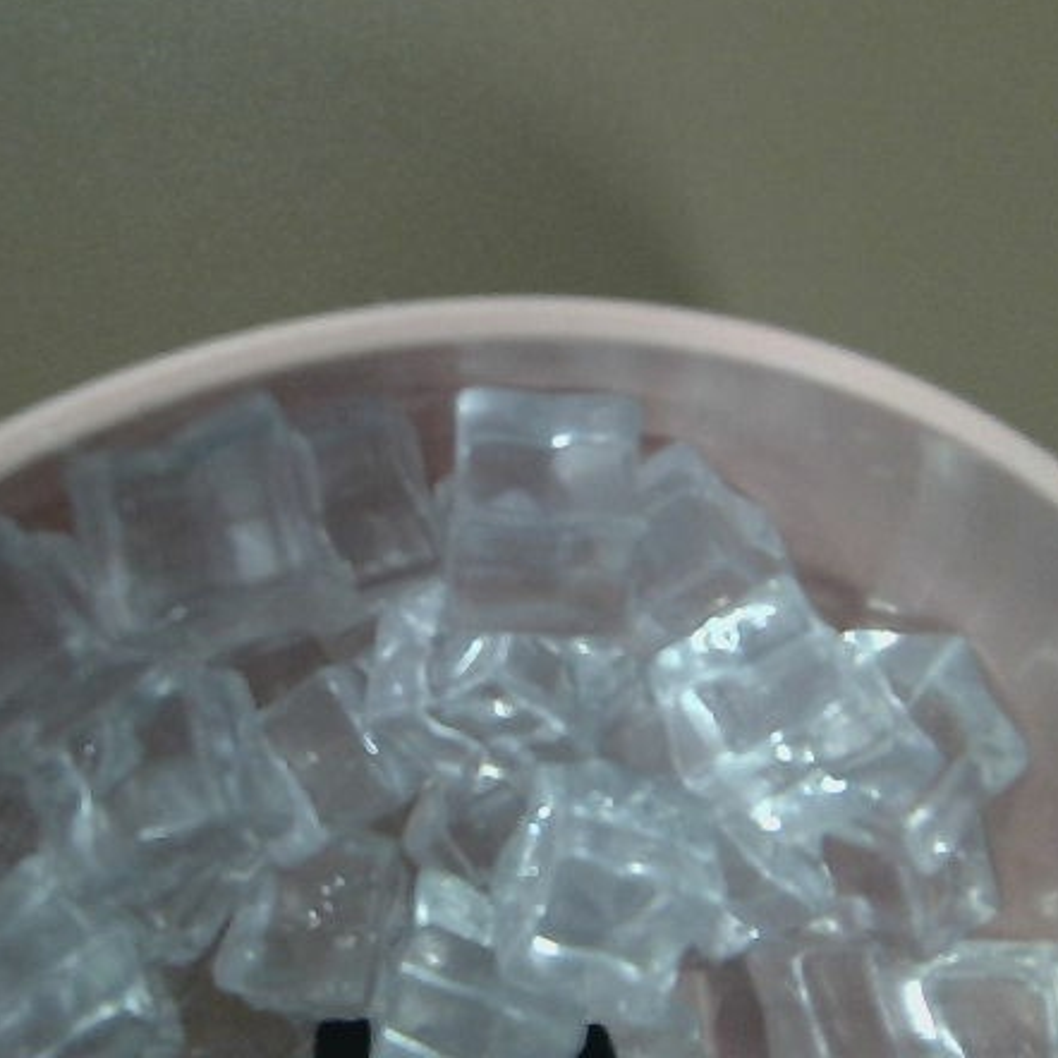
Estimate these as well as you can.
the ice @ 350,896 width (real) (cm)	2.0
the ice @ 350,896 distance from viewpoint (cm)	15.1
